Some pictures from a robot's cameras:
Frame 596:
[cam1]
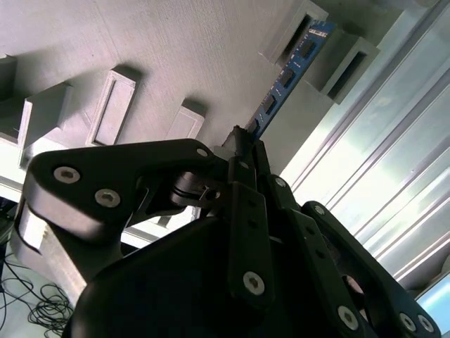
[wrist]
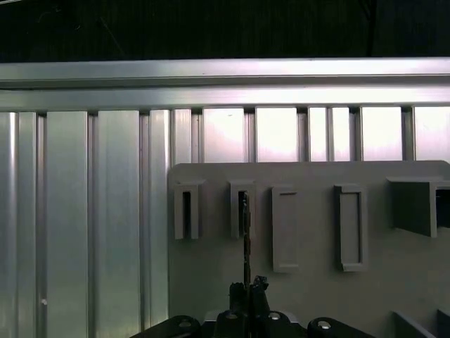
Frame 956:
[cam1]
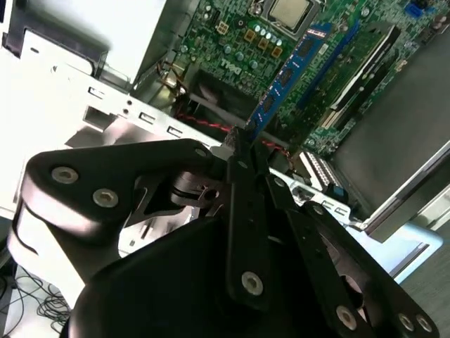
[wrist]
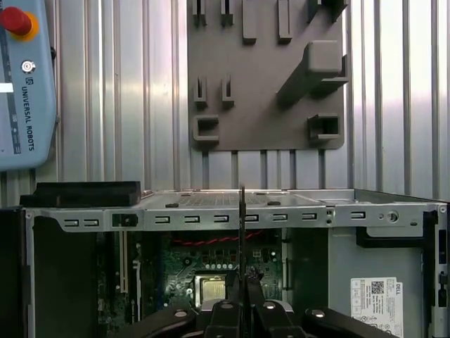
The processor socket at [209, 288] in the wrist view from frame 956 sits 0.359 metres from the camera.
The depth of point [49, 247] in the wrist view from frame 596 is 0.208 metres.
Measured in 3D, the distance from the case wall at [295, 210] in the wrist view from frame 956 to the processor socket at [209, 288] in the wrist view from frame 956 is 0.207 metres.
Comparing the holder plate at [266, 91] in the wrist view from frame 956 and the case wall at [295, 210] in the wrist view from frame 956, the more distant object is the holder plate.
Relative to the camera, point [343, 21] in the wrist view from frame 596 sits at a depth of 1.021 metres.
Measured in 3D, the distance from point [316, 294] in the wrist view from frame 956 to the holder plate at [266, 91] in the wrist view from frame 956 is 0.250 metres.
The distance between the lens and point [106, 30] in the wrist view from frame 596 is 1.033 metres.
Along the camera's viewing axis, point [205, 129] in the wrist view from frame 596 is 0.210 metres out.
